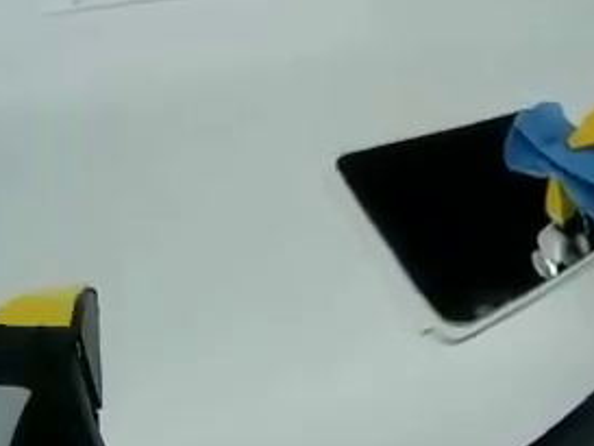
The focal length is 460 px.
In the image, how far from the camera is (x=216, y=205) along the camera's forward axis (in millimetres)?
332

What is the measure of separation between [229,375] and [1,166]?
0.266m

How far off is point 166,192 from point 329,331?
0.520 ft

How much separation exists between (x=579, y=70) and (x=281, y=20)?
420mm

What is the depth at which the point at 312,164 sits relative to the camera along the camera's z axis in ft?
1.204

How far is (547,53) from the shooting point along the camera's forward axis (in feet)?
1.782

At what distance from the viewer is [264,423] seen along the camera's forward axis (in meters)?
0.228

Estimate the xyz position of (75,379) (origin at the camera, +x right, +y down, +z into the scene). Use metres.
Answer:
(-0.046, 0.034, 0.084)

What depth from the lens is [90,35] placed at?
509 millimetres

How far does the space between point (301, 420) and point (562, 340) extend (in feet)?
0.557

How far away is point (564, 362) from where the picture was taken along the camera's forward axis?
247 mm

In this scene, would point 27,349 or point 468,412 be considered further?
point 468,412

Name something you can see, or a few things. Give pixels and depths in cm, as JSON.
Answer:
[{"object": "broad white table", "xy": [77, 120], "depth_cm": 38.7}]

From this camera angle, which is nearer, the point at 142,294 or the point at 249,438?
the point at 249,438

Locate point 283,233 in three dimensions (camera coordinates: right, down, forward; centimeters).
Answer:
(-0.9, 0.8, 31.7)

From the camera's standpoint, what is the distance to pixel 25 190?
32.4cm

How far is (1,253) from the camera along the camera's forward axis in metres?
0.282

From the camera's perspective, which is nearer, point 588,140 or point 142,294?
point 142,294
